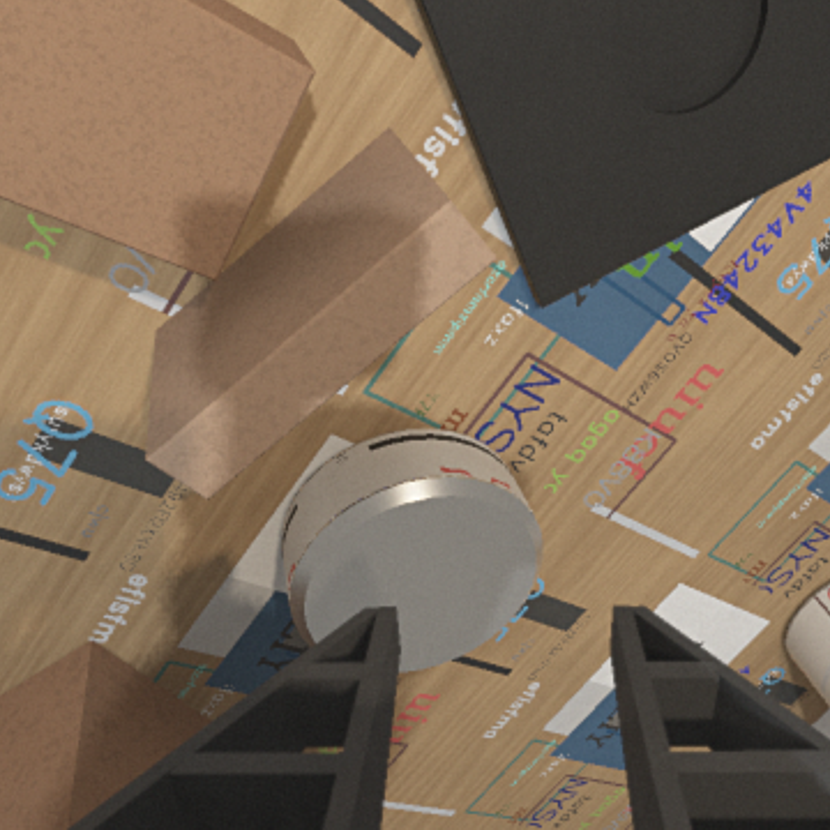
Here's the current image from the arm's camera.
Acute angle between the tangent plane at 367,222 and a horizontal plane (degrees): 90 degrees
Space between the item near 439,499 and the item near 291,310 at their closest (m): 0.049 m
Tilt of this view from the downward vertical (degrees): 36 degrees
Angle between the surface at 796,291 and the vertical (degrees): 90 degrees
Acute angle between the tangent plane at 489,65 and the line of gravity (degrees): 90 degrees
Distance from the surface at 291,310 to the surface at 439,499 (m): 0.086 m
